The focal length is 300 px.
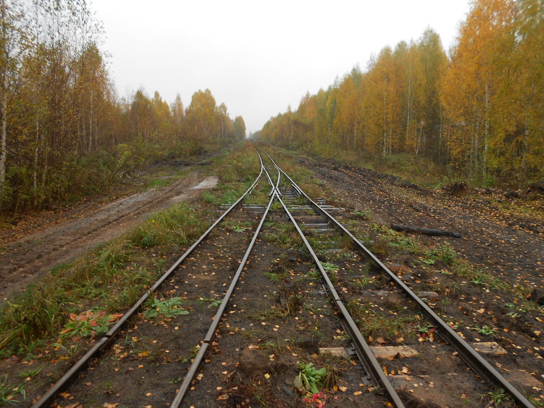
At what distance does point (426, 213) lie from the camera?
10453 mm

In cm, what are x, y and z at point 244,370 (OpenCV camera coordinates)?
(-28, 171, 311)

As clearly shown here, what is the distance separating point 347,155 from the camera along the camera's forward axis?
1203 inches

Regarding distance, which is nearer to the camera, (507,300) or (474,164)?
(507,300)

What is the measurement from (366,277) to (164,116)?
53641 mm

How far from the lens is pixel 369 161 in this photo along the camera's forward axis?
26.6m

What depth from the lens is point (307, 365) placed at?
3146mm

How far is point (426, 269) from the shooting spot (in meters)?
5.80

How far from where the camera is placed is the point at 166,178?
60.4 ft

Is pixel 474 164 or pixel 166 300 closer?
pixel 166 300

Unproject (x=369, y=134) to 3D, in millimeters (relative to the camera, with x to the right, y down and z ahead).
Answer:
(9714, -6920, 30125)

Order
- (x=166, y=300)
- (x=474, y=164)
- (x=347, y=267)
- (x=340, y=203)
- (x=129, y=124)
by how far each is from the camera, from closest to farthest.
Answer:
(x=166, y=300) < (x=347, y=267) < (x=340, y=203) < (x=474, y=164) < (x=129, y=124)

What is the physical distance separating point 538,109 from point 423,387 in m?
13.4

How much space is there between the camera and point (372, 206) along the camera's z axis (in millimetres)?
11289

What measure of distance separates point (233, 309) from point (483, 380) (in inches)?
116

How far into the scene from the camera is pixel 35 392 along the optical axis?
2.75 metres

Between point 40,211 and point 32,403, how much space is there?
30.9 ft

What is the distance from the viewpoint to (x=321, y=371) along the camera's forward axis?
307 cm

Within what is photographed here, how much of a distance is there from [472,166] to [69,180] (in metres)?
20.1

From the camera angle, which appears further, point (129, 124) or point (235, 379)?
point (129, 124)

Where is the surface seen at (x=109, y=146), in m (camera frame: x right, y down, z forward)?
(-13.74, -4.83, 25.59)

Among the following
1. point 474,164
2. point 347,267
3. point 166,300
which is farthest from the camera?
point 474,164

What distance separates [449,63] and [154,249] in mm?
24756
